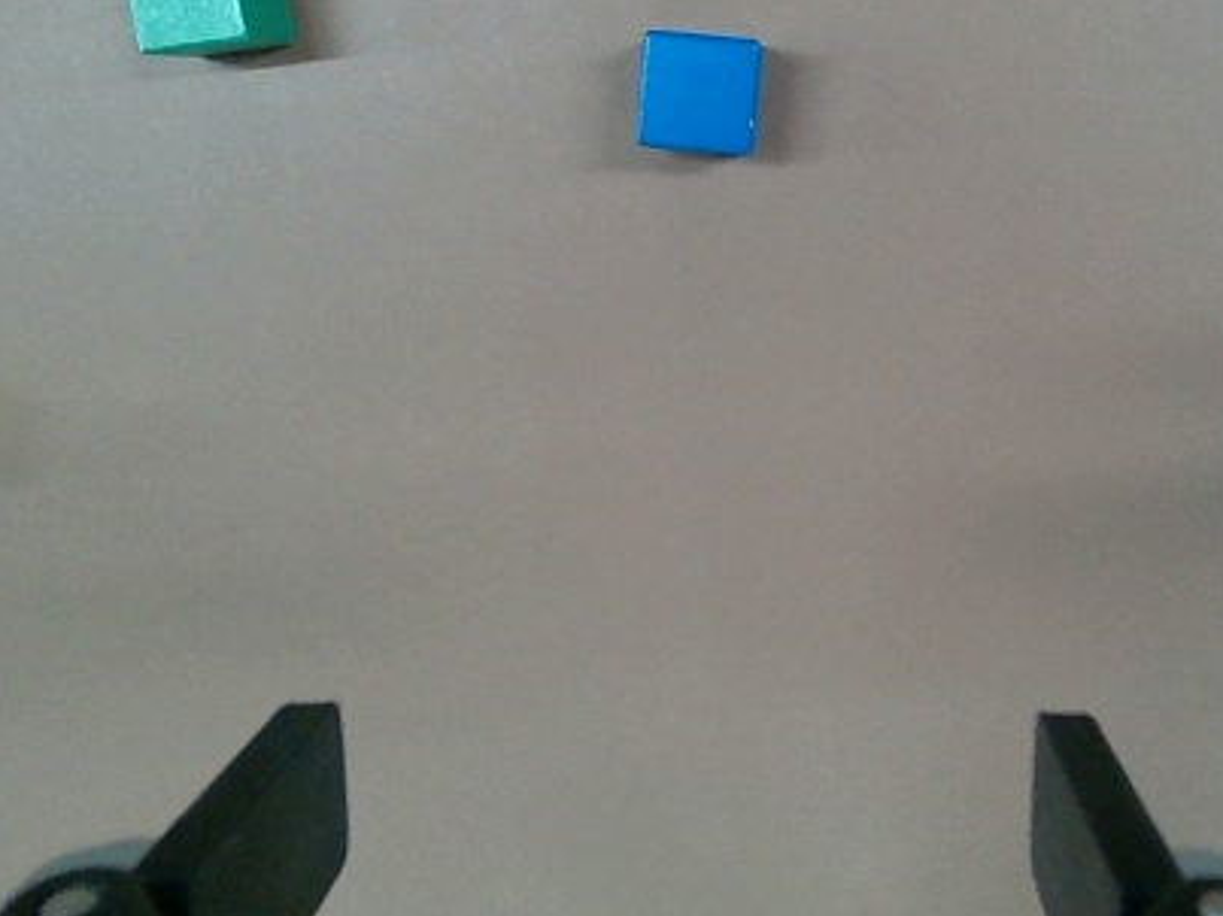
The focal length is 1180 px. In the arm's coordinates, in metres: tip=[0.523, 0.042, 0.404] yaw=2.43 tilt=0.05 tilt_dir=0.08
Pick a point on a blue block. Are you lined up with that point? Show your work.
Blue block: pixel (699, 80)
Spot straight below the gripper: (780, 306)
Offset right in the image ≈ -0.031 m
Offset up in the image ≈ 0.105 m
Image right, in the arm's axes = (cos(yaw), sin(yaw)) = (cos(2.43), sin(2.43)) = (-0.757, 0.653)
Image up, in the arm's axes = (-sin(yaw), cos(yaw)) = (-0.653, -0.757)
Move = offset right × image right + offset up × image up = -0.031 × (-0.757, 0.653) + 0.105 × (-0.653, -0.757) = (-0.045, -0.100) m
Goal = tip + move = (0.523, 0.042) + (-0.045, -0.100) = (0.478, -0.058) m
Distance to move = √((-0.045)² + (-0.100)²) = 0.110 m
Lined up (within 0.02 m)? 0.110 ≥ 0.02, so no
